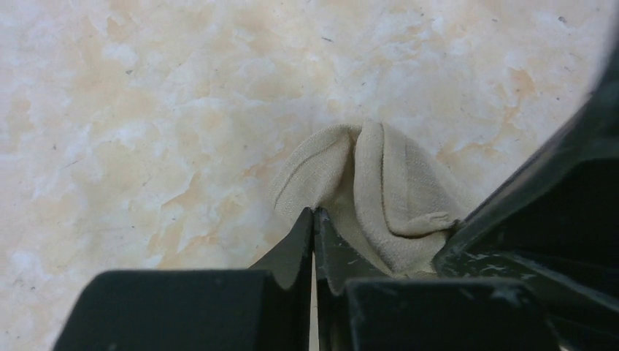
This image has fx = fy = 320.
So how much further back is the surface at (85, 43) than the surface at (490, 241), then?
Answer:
Estimated 122 mm.
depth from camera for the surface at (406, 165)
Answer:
144 mm or so.
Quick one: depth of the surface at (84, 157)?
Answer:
Somewhere near 187 mm.
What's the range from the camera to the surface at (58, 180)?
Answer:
The depth is 184 mm.
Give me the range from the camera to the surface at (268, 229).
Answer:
About 175 mm from the camera.
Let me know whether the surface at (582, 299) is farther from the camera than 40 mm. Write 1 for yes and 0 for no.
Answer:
1
